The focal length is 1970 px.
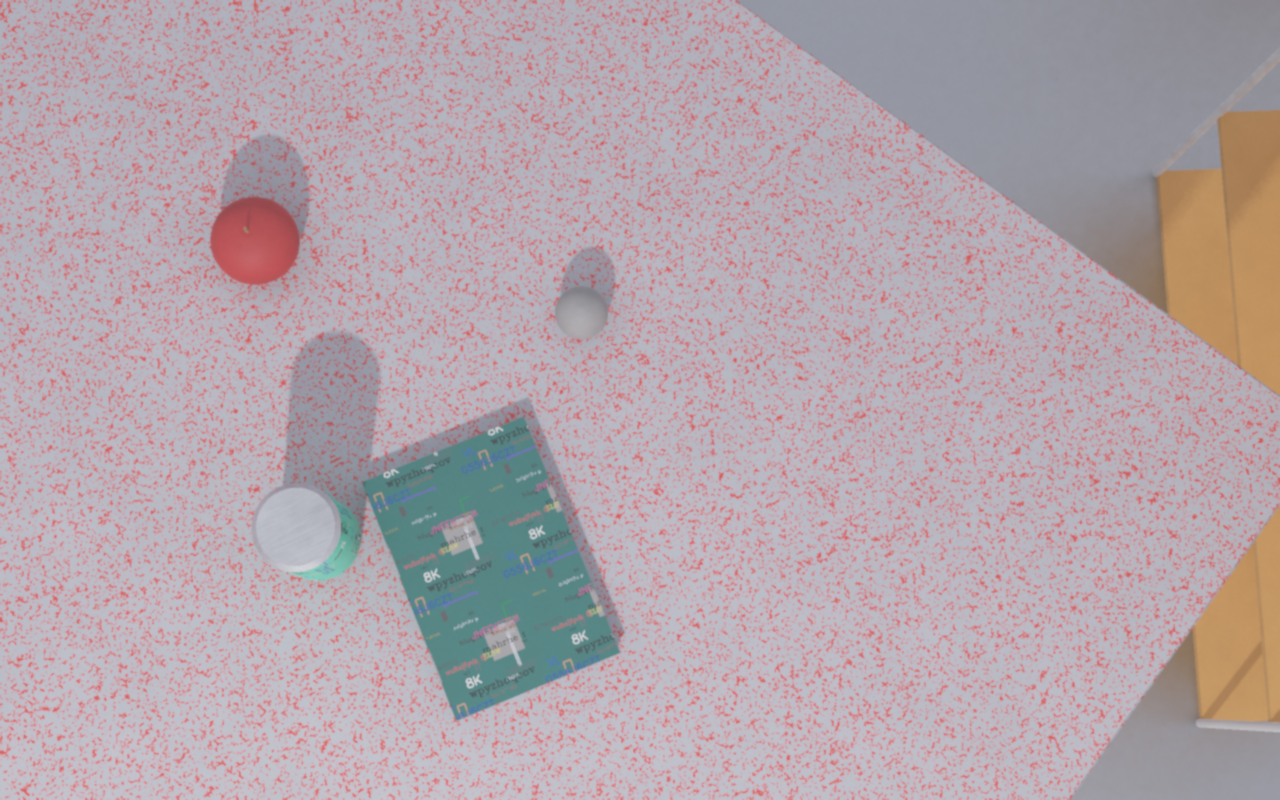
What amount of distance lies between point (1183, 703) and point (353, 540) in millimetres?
1353

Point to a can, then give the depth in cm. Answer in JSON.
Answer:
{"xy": [306, 532], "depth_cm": 145.1}

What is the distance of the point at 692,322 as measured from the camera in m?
1.601

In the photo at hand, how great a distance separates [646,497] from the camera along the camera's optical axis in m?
1.580

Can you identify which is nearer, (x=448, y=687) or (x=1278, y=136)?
(x=448, y=687)

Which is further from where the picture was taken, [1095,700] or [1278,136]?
[1278,136]

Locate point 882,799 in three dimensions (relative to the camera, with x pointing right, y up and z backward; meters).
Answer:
(0.190, -0.313, -1.547)

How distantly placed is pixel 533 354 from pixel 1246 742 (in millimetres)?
1316

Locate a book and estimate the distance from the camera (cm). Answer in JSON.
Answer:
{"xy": [490, 568], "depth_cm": 155.4}

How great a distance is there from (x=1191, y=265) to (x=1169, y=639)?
109.9 cm

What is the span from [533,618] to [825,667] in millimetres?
234

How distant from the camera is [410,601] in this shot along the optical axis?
1549 millimetres

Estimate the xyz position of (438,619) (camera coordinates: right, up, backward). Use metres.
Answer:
(-0.158, -0.172, -1.547)

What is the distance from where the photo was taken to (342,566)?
5.034 ft

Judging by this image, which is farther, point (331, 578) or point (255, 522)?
point (331, 578)

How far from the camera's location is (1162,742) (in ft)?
8.147

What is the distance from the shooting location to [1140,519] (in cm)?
158.1

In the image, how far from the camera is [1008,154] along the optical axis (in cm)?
259.3

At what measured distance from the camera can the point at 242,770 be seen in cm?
154.5
